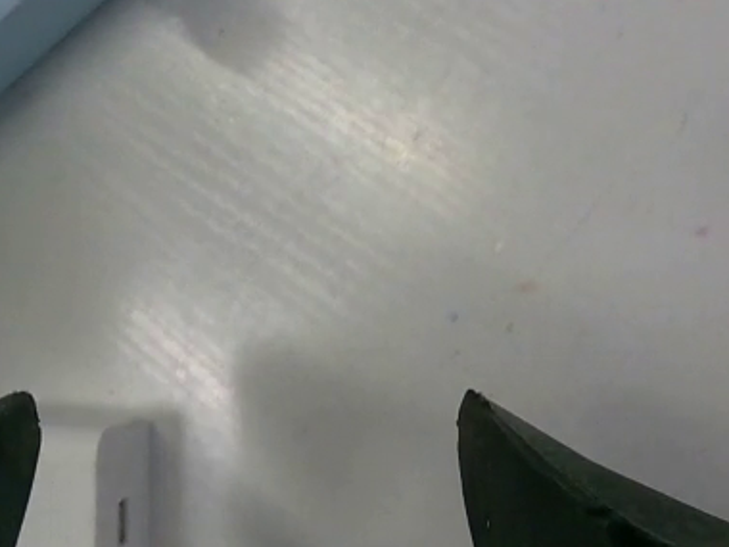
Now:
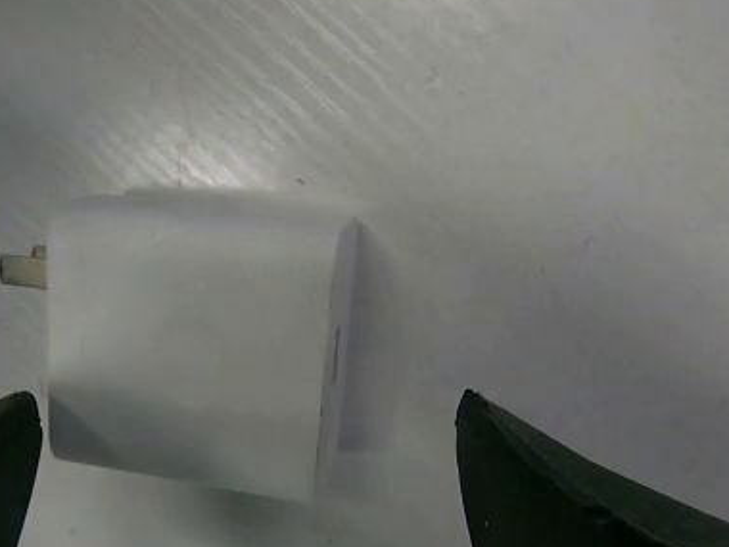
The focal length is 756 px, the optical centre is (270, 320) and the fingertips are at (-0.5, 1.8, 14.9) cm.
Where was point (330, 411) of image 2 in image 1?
out of view
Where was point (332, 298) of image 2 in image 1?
[103, 479]
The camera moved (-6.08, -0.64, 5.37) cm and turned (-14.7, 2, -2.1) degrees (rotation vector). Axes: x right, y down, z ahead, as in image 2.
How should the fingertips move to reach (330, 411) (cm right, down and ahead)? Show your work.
In image 1: out of view, so can't triangulate
Estimated depth ≈ 15.5 cm
Right of the camera = (x - centre x) · depth / focal length = (330 - 270) · 15.5 / 756 = 1.2 cm
Down from the camera = (y - centre y) · depth / focal length = (411 - 320) · 15.5 / 756 = 1.9 cm
From the fingertips = (right, down, depth) - fingertips = (1.2, 1.9, 15.5) - (-0.5, 1.8, 14.9) = (1.7, 0.1, 0.6) cm
Between the fingers? yes
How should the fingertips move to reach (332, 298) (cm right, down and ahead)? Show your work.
In image 1: (103, 479)
Lens distortion: small
Corrected for the turn = (103, 479) rotated by (14.7, -2, 2.1) degrees = (76, 277)
Disparity in x = 76 - 332 = -256 px
Pixels from centre = 76 - 270 = -194 px
Depth = (focal length · move right - pixels from centre · move ahead) / disparity = (756 · (-6.08) - (-194) · 5.37) / (-256) = (-4596.48 - (-1041.78)) / (-256) = -3554.7 / (-256) = 13.9 cm
Right of the camera = (x - centre x) · depth / focal length = (332 - 270) · 13.9 / 756 = 1.1 cm
Down from the camera = (y - centre y) · depth / focal length = (298 - 320) · 13.9 / 756 = -0.4 cm
From the fingertips = (right, down, depth) - fingertips = (1.1, -0.4, 13.9) - (-0.5, 1.8, 14.9) = (1.6, -2.2, -1.0) cm
Between the fingers? no
